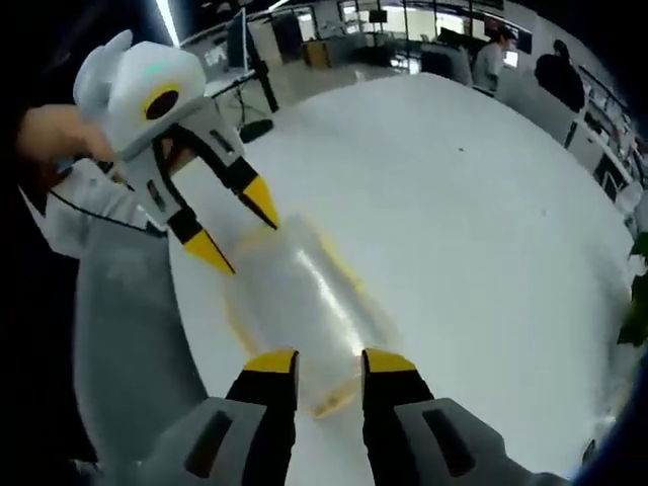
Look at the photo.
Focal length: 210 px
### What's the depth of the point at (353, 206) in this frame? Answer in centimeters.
30.9 cm.

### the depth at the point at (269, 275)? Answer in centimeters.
27.4 cm.

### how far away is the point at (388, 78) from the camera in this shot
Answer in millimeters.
638 mm.

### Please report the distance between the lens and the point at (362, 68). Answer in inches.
117.6 in.

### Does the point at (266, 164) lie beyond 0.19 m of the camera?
Yes.

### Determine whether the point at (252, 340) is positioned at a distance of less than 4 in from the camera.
No.

